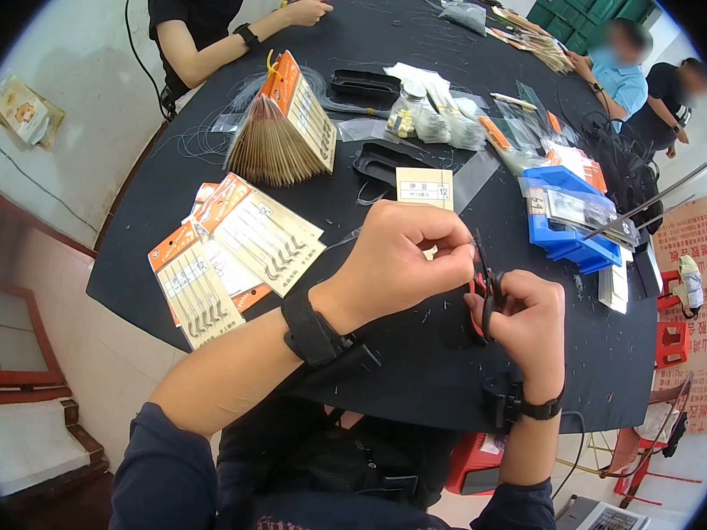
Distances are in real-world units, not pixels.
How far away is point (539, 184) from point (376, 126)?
0.829 ft

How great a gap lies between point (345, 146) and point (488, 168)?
216 millimetres

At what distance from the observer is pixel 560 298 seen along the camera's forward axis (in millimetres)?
198

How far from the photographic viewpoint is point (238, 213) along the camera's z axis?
28.1cm

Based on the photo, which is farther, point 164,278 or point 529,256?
point 529,256

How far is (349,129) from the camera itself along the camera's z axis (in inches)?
13.65

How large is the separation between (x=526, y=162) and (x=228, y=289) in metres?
0.467

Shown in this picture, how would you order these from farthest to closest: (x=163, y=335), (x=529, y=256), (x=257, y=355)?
(x=529, y=256) → (x=163, y=335) → (x=257, y=355)

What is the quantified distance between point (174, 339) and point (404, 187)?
1.021 ft

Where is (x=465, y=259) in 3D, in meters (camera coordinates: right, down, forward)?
(0.077, -0.004, 0.175)

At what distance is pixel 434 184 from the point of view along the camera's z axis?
29.8 centimetres

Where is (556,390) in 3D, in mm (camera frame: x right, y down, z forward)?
(203, 121, 193)

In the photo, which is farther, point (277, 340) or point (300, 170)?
point (300, 170)

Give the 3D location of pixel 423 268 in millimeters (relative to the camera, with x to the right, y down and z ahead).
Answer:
(47, 2, 182)

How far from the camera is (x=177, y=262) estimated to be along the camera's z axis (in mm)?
260

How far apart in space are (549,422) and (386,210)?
0.925 feet

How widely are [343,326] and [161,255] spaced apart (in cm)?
23.0

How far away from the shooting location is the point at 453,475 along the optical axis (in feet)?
1.665

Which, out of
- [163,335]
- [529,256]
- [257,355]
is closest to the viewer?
[257,355]

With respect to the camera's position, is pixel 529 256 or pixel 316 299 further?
pixel 529 256

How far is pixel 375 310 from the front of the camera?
0.198 metres

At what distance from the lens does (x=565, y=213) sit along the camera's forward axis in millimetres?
290

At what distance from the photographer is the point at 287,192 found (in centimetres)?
31.1
